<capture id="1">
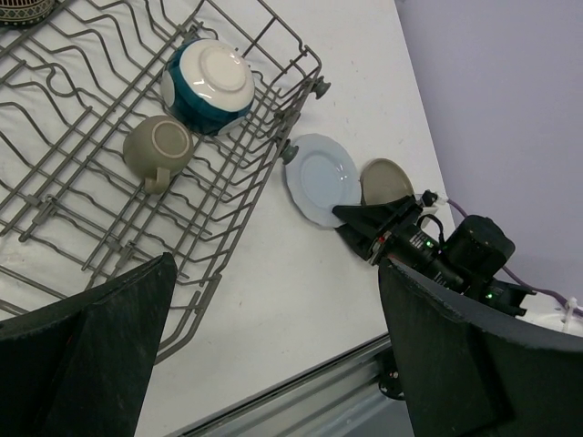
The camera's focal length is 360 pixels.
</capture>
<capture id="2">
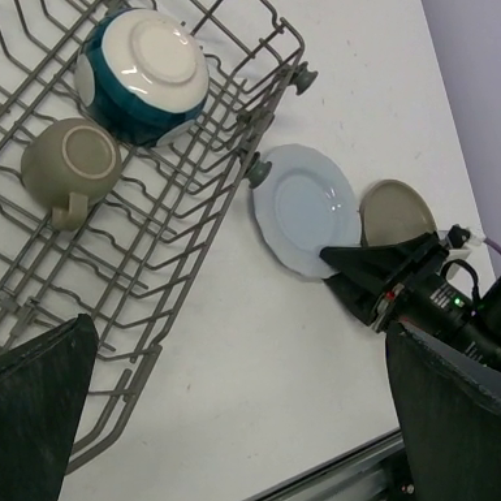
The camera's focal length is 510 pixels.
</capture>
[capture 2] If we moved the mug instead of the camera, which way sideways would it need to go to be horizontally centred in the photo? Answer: Right.
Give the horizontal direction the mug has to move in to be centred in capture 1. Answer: Right.
